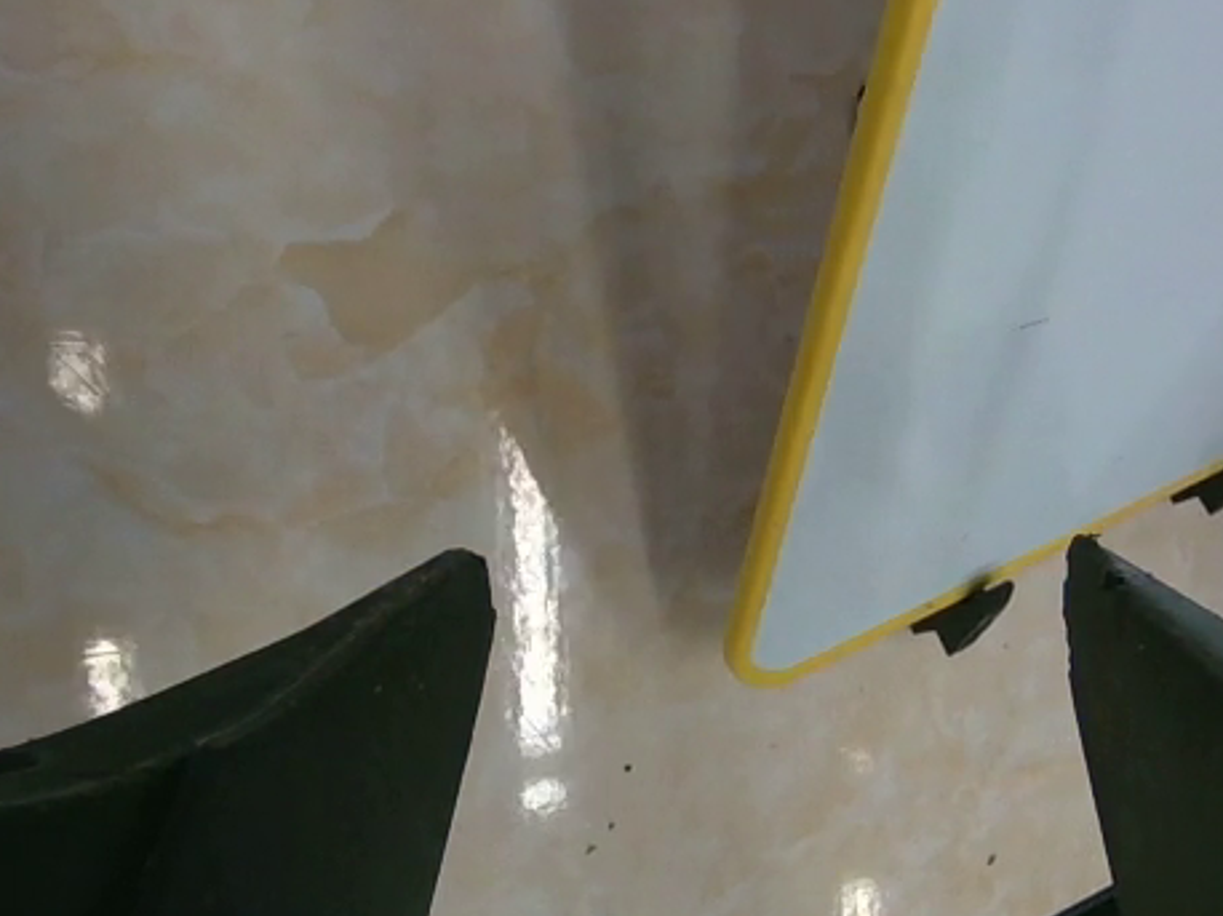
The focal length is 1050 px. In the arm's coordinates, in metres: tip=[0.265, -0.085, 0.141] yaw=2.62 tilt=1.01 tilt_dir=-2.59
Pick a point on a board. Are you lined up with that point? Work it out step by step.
Board: at (1221, 57)
Going straight down, the gripper lands at: (458, 506)
Gap right in the image ≈ 0.123 m
Gap up in the image ≈ 0.099 m
Image right, in the arm's axes = (cos(yaw), sin(yaw)) = (cos(2.62), sin(2.62)) = (-0.867, 0.498)
Image up, in the arm's axes = (-sin(yaw), cos(yaw)) = (-0.498, -0.867)
Move = gap right × image right + gap up × image up = 0.123 × (-0.867, 0.498) + 0.099 × (-0.498, -0.867) = (-0.156, -0.025) m
Target = tip + move = (0.265, -0.085) + (-0.156, -0.025) = (0.109, -0.110) m
Distance to move = √((-0.156)² + (-0.025)²) = 0.158 m
Lined up (within 0.02 m)? 0.158 ≥ 0.02, so no
